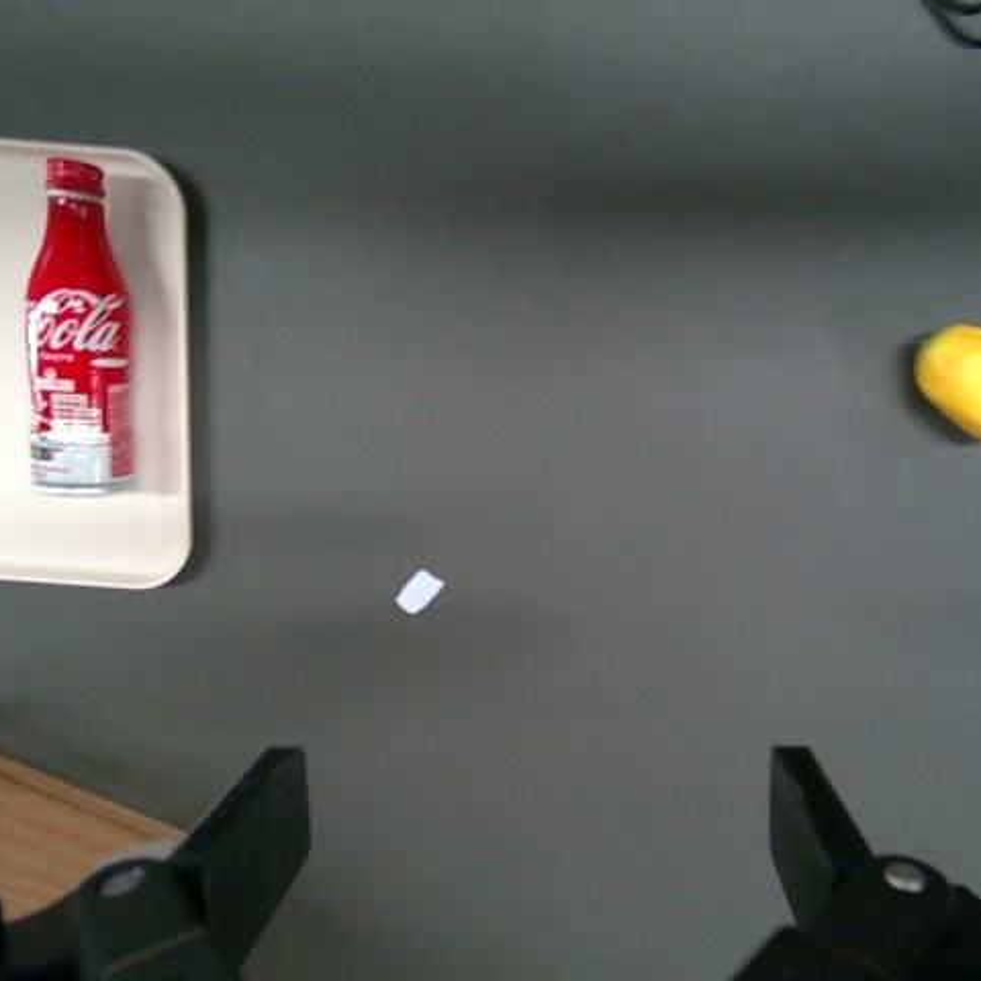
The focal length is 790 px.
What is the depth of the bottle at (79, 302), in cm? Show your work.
Physical size ≈ 19.2 cm
Opposite edges: (77, 160), (82, 493)
Size in the image = √((82 - 77)² + (493 - 160)²) = 333 px
Depth = focal length × physical size / size in the image = 790 × 19.2 / 333 = 45.5 cm
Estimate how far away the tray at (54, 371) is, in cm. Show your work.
Physical size ≈ 27.3 cm
Opposite edges: (54, 144), (54, 581)
Size in the image = 581 - 144 = 437 px
Depth = focal length × physical size / size in the image = 790 × 27.3 / 437 = 49.4 cm
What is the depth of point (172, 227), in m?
0.478
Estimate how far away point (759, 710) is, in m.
0.533
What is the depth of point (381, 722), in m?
0.530
